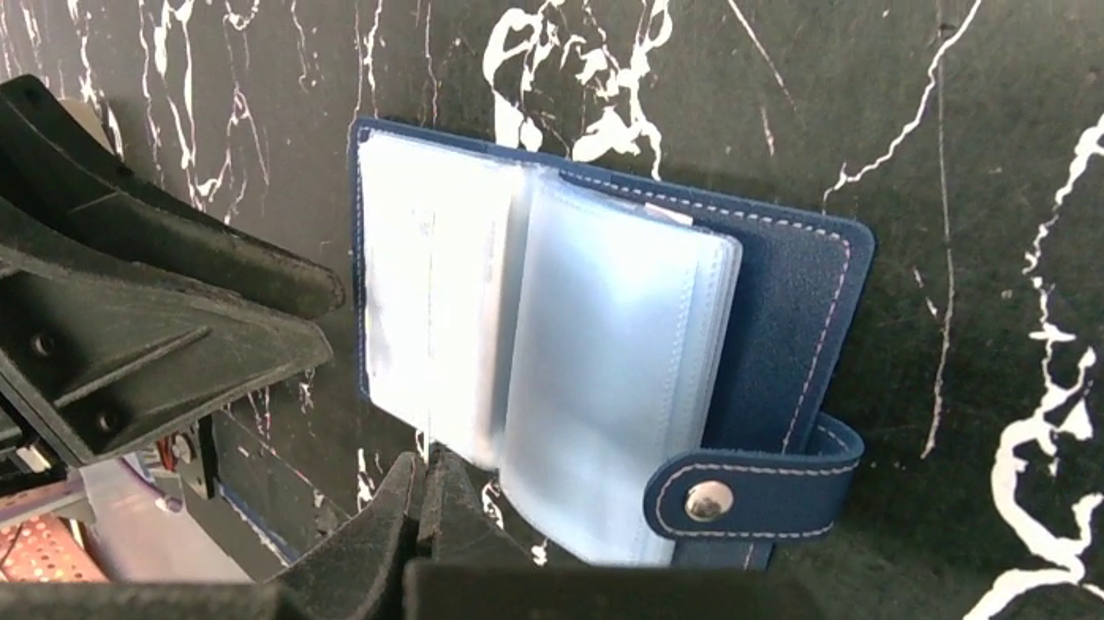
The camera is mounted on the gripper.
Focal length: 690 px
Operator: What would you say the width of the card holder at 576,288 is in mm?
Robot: 97 millimeters
